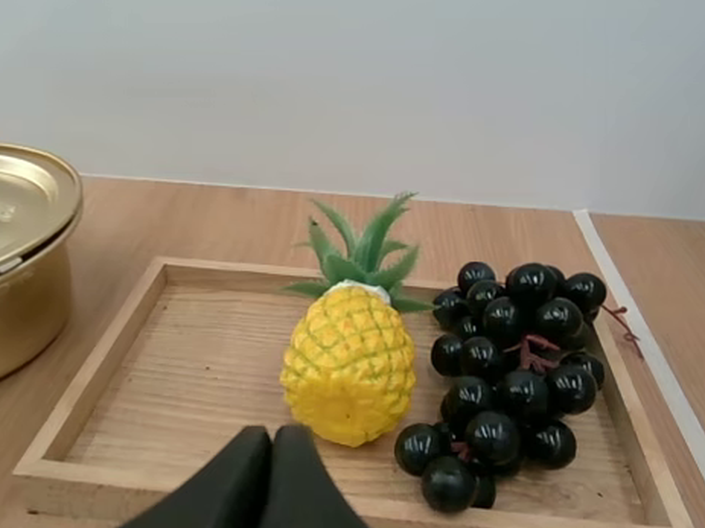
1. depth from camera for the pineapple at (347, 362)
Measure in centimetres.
22.7
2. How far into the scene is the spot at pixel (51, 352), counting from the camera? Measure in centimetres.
31.2
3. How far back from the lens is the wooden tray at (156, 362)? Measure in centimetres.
29.7
